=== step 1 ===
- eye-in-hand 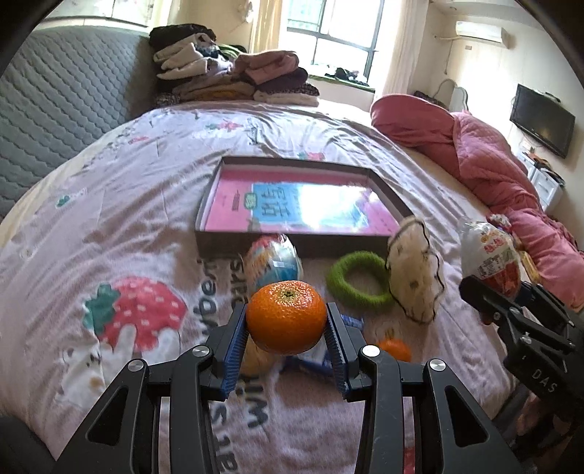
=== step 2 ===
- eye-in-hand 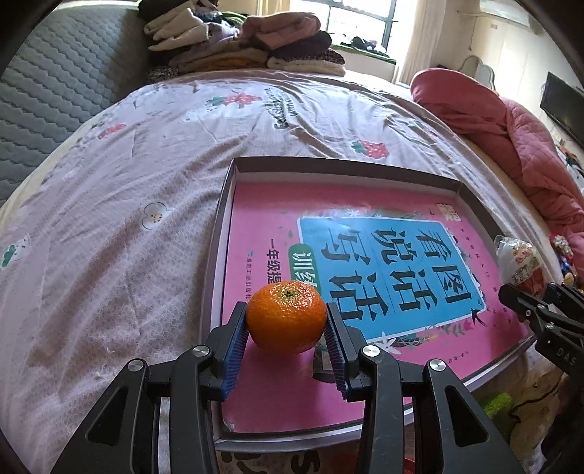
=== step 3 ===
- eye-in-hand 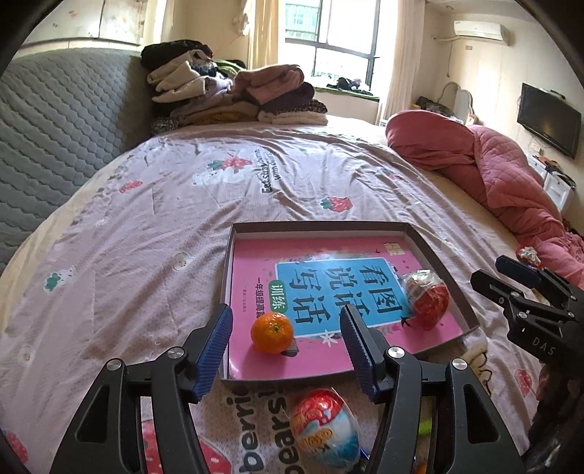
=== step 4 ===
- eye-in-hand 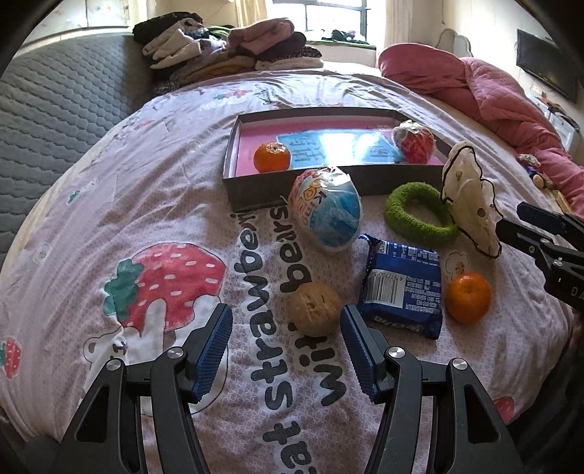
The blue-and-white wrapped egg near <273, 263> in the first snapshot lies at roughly eighteen centimetres from the camera.
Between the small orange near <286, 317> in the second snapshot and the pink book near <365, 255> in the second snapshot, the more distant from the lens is the pink book.
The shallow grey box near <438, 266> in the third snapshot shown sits twenty-nine centimetres from the camera.
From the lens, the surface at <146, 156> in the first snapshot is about forty-one centimetres away.
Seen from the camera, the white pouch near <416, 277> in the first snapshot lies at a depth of nineteen centimetres.
